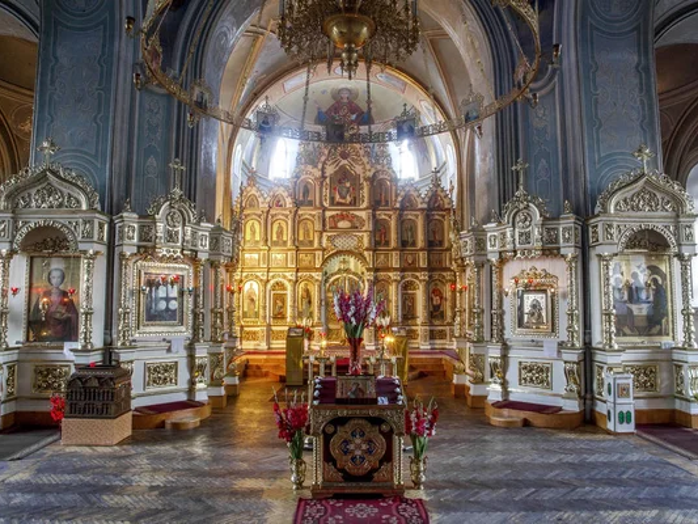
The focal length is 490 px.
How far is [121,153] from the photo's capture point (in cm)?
953

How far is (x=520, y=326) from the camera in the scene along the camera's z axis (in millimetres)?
9898

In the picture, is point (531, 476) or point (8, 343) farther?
point (8, 343)

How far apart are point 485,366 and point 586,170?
456 centimetres

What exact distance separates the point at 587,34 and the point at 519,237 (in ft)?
13.7

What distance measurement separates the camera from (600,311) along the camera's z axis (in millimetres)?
8926

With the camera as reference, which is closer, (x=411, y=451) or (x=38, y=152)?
(x=411, y=451)

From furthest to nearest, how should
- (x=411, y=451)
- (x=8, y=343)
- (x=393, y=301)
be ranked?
(x=393, y=301)
(x=8, y=343)
(x=411, y=451)

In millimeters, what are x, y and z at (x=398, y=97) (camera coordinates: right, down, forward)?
(2230, -7333, 21813)

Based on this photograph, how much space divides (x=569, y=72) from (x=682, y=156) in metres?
9.12

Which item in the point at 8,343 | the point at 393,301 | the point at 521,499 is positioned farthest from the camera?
the point at 393,301

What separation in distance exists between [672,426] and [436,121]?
1427 centimetres

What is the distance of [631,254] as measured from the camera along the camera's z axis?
903 centimetres

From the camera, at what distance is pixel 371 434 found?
5.29 m

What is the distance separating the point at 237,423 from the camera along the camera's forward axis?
9230mm

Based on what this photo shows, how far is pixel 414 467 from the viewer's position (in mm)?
5695

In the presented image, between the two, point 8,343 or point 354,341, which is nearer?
point 354,341

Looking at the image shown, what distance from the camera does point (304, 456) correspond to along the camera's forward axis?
7.02 meters

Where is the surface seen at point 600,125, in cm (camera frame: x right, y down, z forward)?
(480, -261, 924)

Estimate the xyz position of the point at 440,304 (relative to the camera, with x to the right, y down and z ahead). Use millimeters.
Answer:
(3607, 1671, 19156)

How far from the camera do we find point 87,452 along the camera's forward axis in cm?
729

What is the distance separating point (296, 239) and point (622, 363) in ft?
42.2

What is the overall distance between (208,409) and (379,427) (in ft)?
18.9
